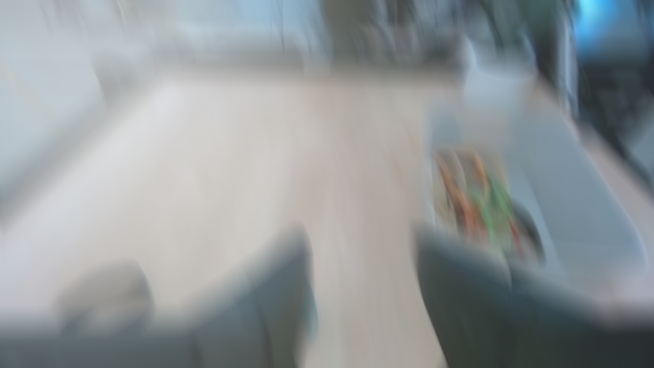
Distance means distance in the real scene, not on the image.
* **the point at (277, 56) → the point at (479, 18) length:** 0.378 meters
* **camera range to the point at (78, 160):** 0.427 meters
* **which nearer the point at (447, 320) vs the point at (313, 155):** the point at (447, 320)
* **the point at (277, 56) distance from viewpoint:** 0.636 meters
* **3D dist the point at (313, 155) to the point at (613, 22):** 4.125 meters
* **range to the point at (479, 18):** 0.596 meters
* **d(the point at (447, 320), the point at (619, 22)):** 4.351 meters
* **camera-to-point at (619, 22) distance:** 3.096 meters
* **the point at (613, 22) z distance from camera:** 3.123 meters
